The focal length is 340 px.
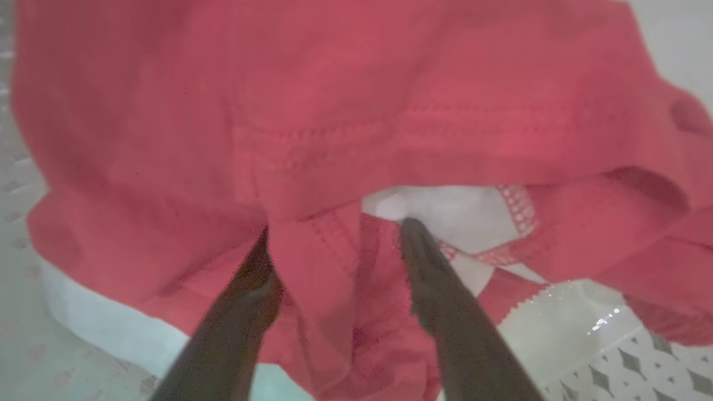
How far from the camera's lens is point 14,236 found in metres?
0.10

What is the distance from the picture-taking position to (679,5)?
0.302 ft

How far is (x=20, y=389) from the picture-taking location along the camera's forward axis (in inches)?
4.15

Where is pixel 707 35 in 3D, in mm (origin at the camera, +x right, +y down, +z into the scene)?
(105, -49, 93)

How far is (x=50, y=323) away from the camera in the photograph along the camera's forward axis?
117 mm

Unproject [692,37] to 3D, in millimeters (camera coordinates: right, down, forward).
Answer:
(102, -49, 95)

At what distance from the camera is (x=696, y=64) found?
9.8 cm

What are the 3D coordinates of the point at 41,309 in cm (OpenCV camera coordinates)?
(-11.0, 3.8, 11.3)

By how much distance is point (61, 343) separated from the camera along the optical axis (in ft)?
0.39

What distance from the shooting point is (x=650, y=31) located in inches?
3.91

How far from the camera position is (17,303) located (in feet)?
0.35

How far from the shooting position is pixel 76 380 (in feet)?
0.40
